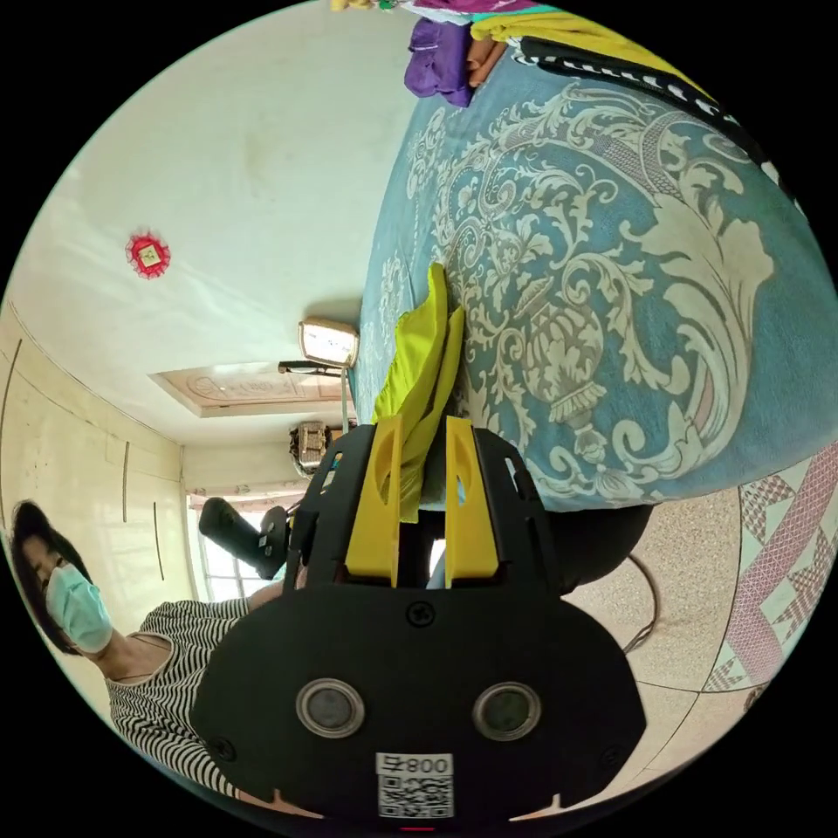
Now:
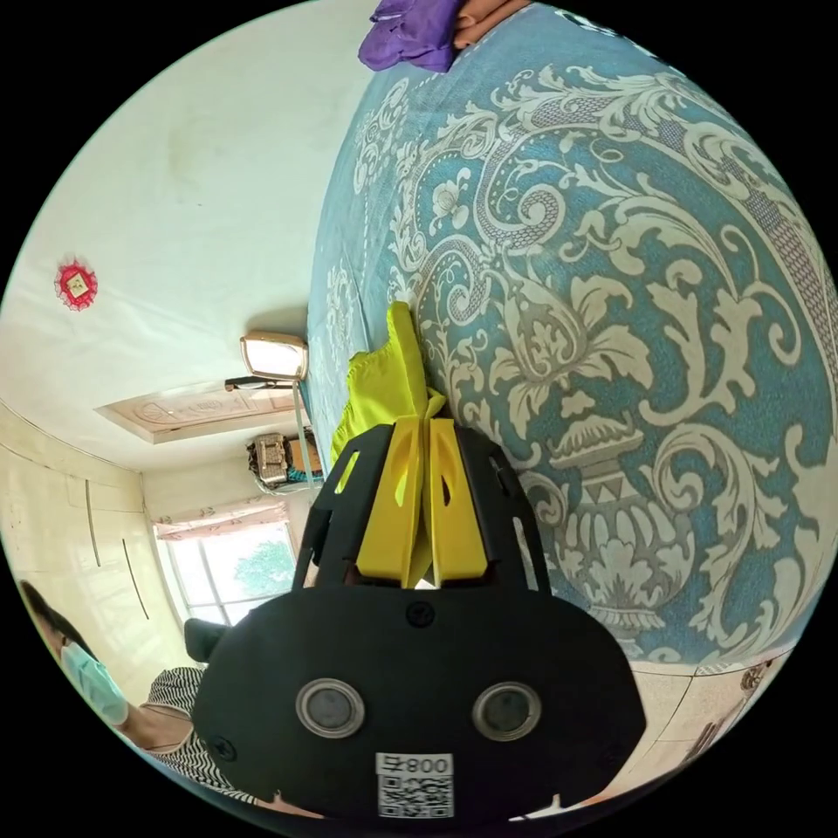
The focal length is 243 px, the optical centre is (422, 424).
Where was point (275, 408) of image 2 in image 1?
[321, 397]
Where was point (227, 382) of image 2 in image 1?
[280, 364]
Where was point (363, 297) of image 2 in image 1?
[412, 274]
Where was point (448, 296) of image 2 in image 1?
[464, 253]
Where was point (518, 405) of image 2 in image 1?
[498, 295]
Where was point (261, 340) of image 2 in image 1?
[318, 325]
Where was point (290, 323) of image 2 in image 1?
[345, 313]
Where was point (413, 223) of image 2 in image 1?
[447, 215]
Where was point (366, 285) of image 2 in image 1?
[414, 265]
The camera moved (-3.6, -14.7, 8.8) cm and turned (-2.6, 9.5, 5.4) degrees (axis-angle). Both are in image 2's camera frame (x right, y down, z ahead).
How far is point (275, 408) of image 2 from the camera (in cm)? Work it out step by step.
Match in image 1: (321, 397)
Lens distortion: too large to triangulate
Depth by eye ~ 271.0 cm
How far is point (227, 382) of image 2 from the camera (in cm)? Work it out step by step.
Match in image 1: (280, 364)
Lens distortion: too large to triangulate
Depth by eye ~ 164.0 cm
